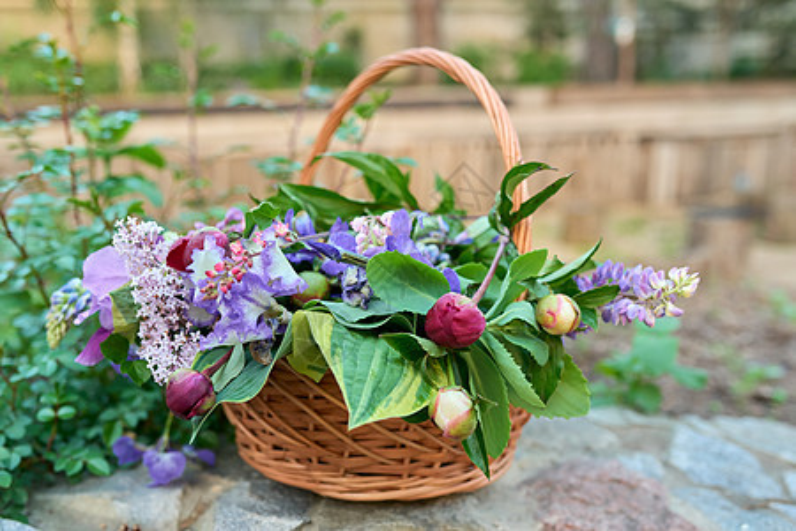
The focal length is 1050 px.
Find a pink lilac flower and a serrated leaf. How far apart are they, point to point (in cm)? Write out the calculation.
Pink lilac flower: pixel (156, 300), depth ~ 67.0 cm
Serrated leaf: pixel (494, 397), depth ~ 66.2 cm
Offset in the image plane ~ 22.3 cm
Depth offset = 67.0 - 66.2 = 0.8 cm
Total distance = sqrt(offset in the image plane**2 + depth offset**2) = sqrt(22.3**2 + 0.8**2) = 22.3 cm
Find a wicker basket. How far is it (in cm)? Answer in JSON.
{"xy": [319, 409], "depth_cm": 69.9}
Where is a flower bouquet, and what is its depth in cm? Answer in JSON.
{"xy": [361, 317], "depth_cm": 65.7}
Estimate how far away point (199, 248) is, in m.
0.666
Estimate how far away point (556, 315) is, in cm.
66.2
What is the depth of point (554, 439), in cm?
92.7
